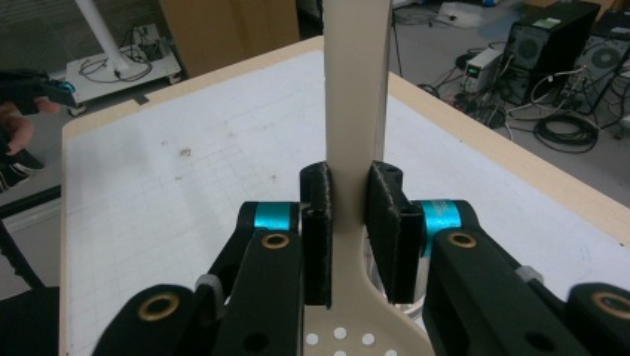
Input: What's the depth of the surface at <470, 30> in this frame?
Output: 84.9 in, roughly.
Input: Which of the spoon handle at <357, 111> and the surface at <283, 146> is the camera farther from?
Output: The surface at <283, 146>, it's more distant.
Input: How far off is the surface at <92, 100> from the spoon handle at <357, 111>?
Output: 90.2 in
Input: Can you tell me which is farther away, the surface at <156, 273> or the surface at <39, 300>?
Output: The surface at <39, 300> is deeper.
